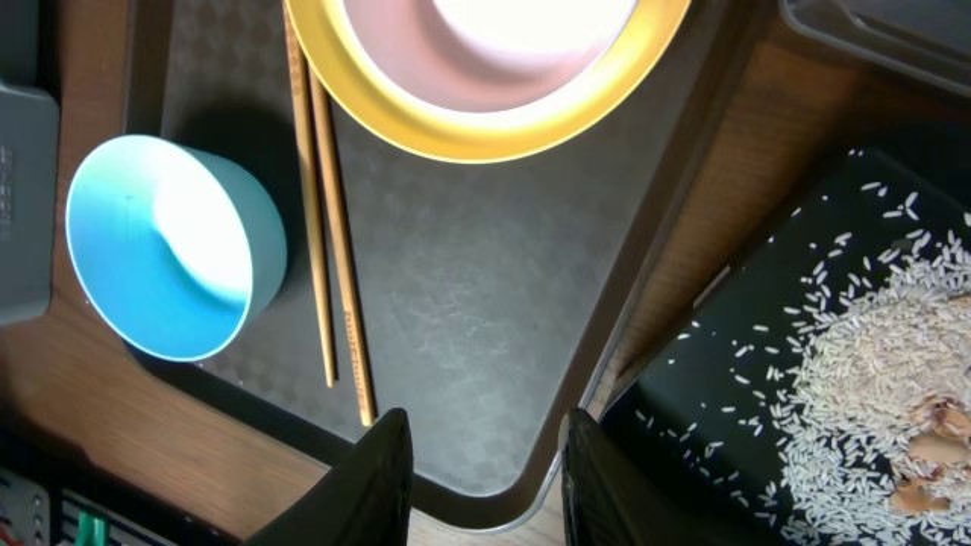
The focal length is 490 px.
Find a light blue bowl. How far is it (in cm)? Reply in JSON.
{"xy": [176, 241], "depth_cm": 30.6}
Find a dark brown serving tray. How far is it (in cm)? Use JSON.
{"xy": [507, 249], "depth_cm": 25.3}
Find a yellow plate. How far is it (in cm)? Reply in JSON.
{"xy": [446, 135], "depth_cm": 23.6}
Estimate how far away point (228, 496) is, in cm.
35.5
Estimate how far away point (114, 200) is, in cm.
27.4
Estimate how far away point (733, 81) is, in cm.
21.0
